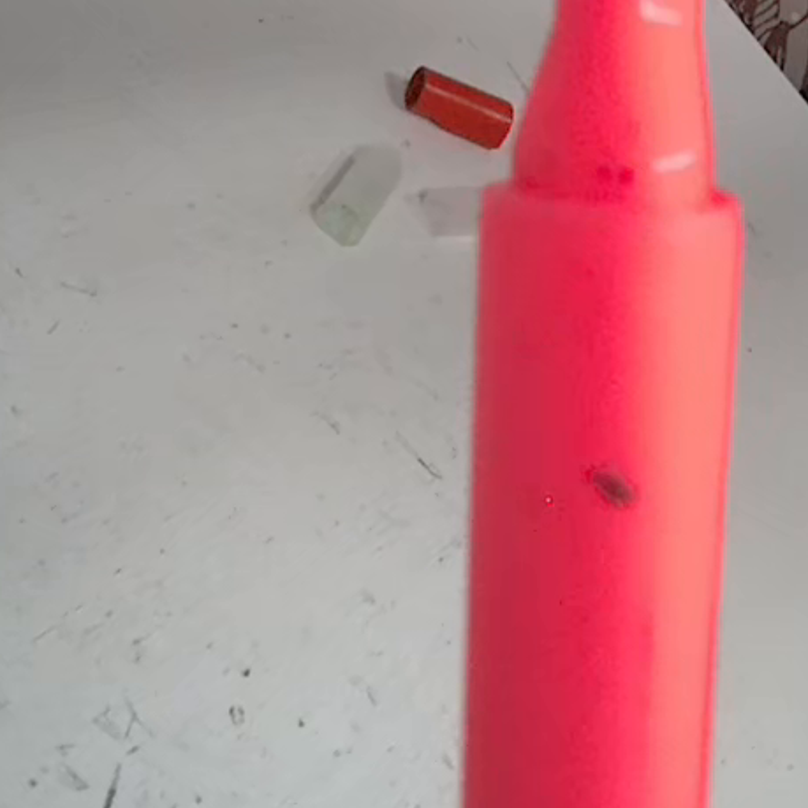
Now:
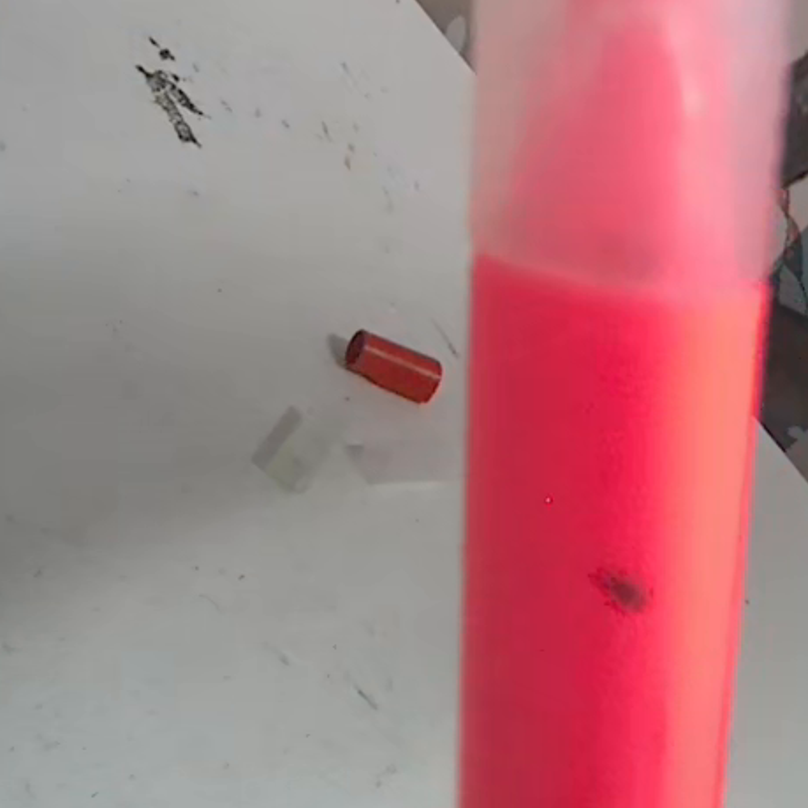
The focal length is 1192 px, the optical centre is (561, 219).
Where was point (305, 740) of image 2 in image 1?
[358, 512]
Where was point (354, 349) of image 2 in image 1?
[415, 88]
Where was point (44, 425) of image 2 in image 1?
[57, 166]
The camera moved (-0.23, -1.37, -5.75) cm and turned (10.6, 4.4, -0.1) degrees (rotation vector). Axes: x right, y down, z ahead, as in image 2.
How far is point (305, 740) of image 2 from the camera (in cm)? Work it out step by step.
Match in image 1: (358, 512)
Lens distortion: small, but non-square pixels can throw off triangulation
Depth by eye ~ 34.9 cm
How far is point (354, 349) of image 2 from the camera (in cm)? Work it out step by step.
Match in image 1: (415, 88)
Lens distortion: small, but non-square pixels can throw off triangulation
Depth by eye ~ 48.3 cm
